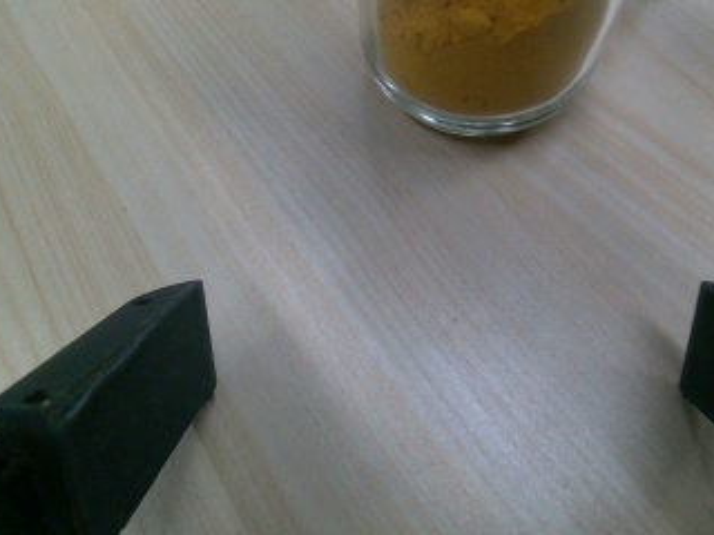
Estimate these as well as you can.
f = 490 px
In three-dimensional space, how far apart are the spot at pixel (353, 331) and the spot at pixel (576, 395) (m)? ~0.066 m
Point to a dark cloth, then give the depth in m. I can't answer that: there isn't a dark cloth in the photo.
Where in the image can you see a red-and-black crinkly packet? This image doesn't seem to have a red-and-black crinkly packet in it.
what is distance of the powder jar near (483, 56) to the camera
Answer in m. Maybe 0.139 m.
